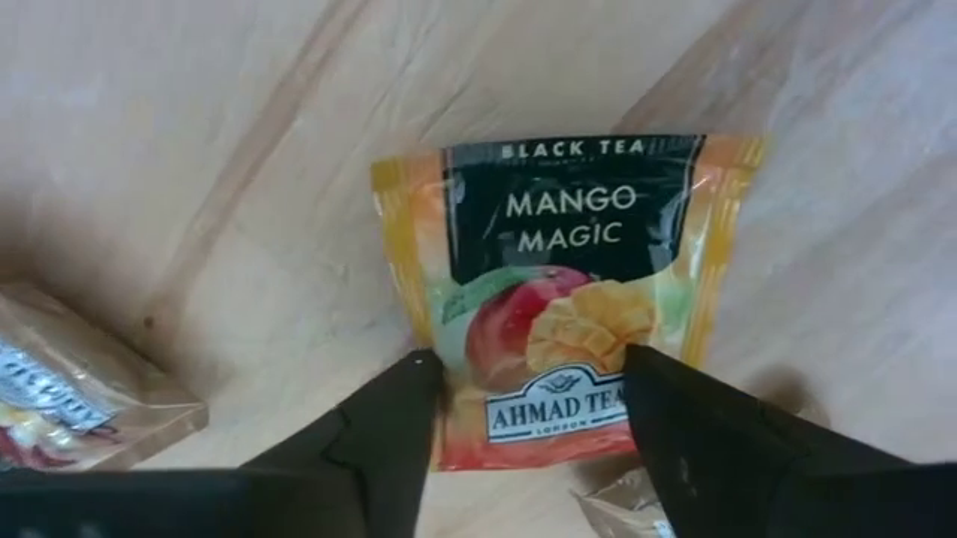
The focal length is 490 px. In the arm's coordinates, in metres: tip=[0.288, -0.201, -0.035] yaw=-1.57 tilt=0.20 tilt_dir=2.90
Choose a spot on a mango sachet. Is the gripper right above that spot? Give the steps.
Mango sachet: at (568, 292)
Where the gripper would land: (527, 358)
Offset right in the image ≈ 0.006 m
Offset up in the image ≈ 0.024 m
Image right, in the arm's axes = (cos(yaw), sin(yaw)) = (cos(-1.57), sin(-1.57)) = (0.001, -1.000)
Image up, in the arm's axes = (-sin(yaw), cos(yaw)) = (1.000, 0.001)
Move = offset right · image right + offset up · image up = 0.006 · (0.001, -1.000) + 0.024 · (1.000, 0.001) = (0.024, -0.006) m
Goal = tip + move = (0.288, -0.201) + (0.024, -0.006) = (0.312, -0.207) m
Length of the move = √(0.024² + (-0.006)²) = 0.025 m
Lined up (within 0.02 m)? 0.025 ≥ 0.02, so no
